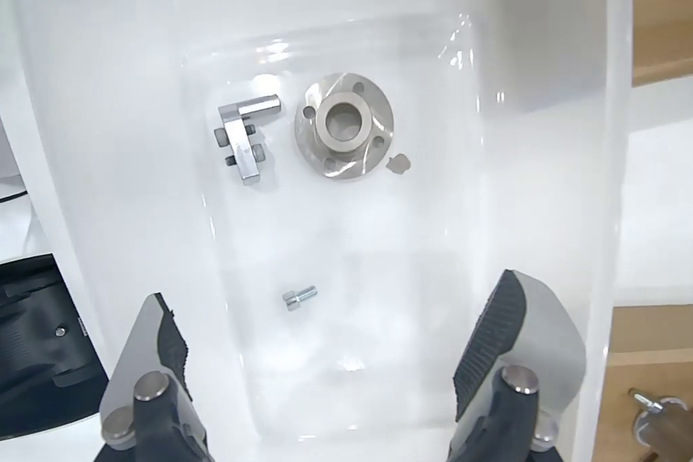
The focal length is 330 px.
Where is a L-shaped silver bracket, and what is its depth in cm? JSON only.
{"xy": [243, 136], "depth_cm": 19.0}
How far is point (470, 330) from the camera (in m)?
0.22
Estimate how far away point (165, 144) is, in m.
0.20
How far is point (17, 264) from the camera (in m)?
0.50
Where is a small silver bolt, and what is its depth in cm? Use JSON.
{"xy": [297, 294], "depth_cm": 22.0}
